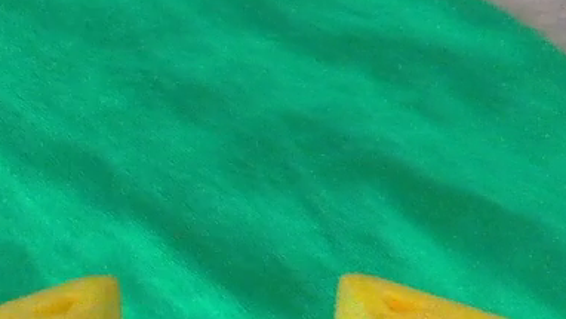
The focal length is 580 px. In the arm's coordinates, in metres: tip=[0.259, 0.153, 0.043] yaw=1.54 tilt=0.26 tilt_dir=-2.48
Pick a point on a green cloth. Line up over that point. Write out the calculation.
Green cloth: pixel (61, 43)
Spot straight below the gripper: (251, 221)
Offset right in the picture ≈ -0.037 m
Offset up in the picture ≈ 0.037 m
Picture right, in the arm's axes = (cos(yaw), sin(yaw)) = (cos(1.54), sin(1.54)) = (0.031, 1.000)
Picture up, in the arm's axes = (-sin(yaw), cos(yaw)) = (-1.000, 0.031)
Move = offset right · picture right + offset up · picture up = -0.037 · (0.031, 1.000) + 0.037 · (-1.000, 0.031) = (-0.038, -0.036) m
Goal = tip + move = (0.259, 0.153) + (-0.038, -0.036) = (0.221, 0.117) m
Distance to move = √((-0.038)² + (-0.036)²) = 0.052 m
Lined up before moving (within 0.02 m)? 0.052 ≥ 0.02, so no
